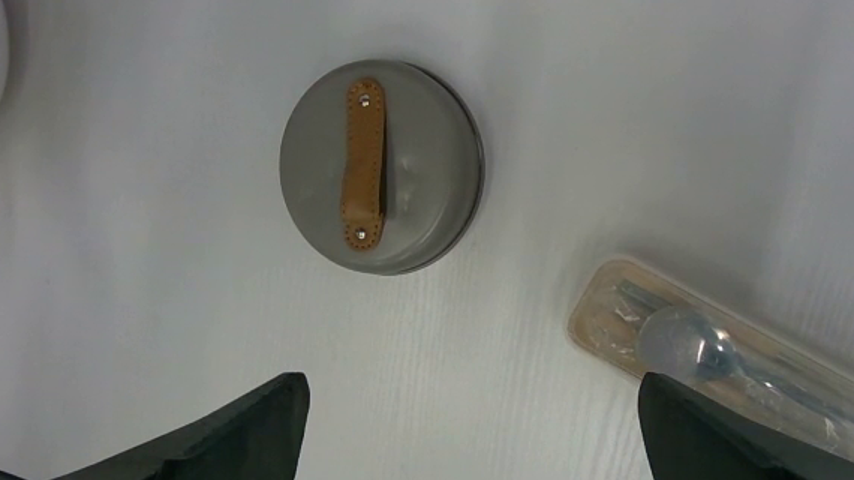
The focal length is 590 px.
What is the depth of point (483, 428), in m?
0.321
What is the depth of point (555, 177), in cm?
28.8
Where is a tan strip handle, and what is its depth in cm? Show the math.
Pixel: (379, 164)
Endpoints: (360, 249), (368, 78)
Apparent size = sqrt((368 - 360)^2 + (249 - 78)^2) = 171 px
Physical size: about 8.2 cm
Distance from the camera = focal length * physical size / apparent size = 590 * 8.2 / 171 = 28.3 cm
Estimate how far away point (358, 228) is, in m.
0.293
